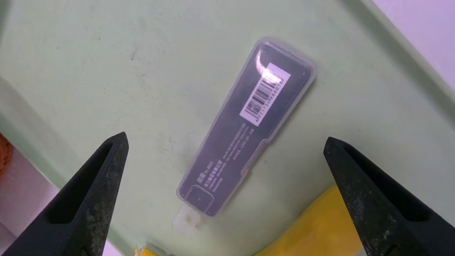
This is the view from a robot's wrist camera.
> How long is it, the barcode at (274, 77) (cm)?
Best guess, 3.3 centimetres.
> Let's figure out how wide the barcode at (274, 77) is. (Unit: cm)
That'd be about 1.2 centimetres.
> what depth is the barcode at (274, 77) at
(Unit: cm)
14.0 centimetres from the camera.
